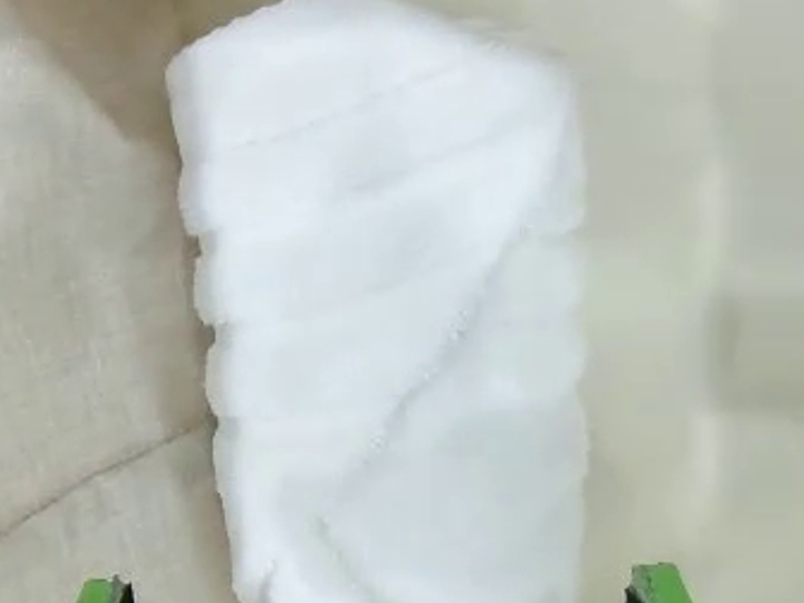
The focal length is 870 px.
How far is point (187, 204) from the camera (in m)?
0.173
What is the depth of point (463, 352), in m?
0.165
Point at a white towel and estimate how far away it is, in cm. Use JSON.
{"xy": [384, 183], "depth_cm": 15.1}
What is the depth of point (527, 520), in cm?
17.8
